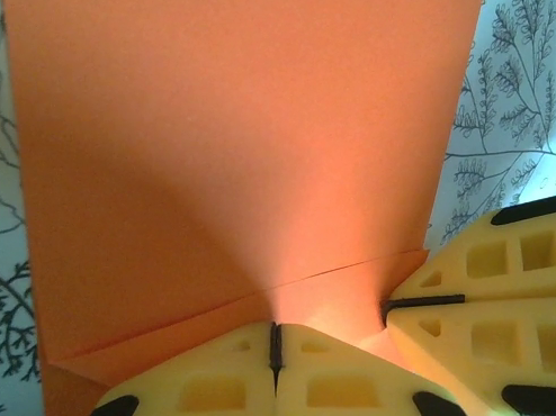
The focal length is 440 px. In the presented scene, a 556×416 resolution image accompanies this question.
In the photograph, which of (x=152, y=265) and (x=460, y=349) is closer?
(x=152, y=265)

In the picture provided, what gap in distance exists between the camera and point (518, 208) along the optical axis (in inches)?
4.60

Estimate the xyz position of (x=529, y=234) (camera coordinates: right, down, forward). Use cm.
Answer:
(6.2, 0.6, 11.0)

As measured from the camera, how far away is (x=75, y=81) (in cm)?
5.4

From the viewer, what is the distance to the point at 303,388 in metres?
0.069

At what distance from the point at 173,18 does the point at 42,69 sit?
1.9 cm

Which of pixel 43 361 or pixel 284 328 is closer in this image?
pixel 43 361

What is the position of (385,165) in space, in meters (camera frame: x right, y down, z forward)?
(0.025, -0.010, 0.102)

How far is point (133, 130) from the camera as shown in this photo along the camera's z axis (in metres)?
0.061

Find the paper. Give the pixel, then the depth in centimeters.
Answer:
[240, 117], 7.2 centimeters

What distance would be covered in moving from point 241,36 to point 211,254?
0.037m

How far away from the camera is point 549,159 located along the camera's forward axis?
17.1cm

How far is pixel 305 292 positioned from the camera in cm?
9.9

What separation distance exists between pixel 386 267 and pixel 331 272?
0.072ft

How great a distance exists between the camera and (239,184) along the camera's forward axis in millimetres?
77

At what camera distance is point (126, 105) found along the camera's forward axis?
5.9cm

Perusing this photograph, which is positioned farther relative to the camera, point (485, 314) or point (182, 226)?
point (485, 314)
